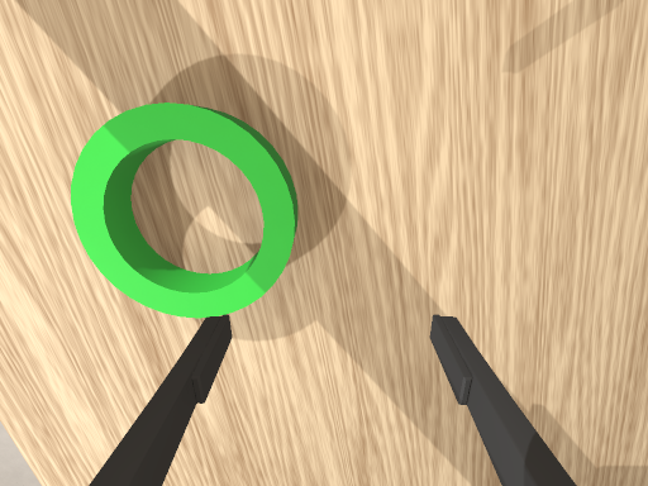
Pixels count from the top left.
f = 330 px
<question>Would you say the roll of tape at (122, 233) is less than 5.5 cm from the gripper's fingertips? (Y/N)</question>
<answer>N</answer>
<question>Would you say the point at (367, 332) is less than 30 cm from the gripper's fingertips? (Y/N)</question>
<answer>Y</answer>
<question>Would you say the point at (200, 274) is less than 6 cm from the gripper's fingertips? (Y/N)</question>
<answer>N</answer>
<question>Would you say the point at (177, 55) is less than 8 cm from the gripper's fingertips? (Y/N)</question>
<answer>N</answer>
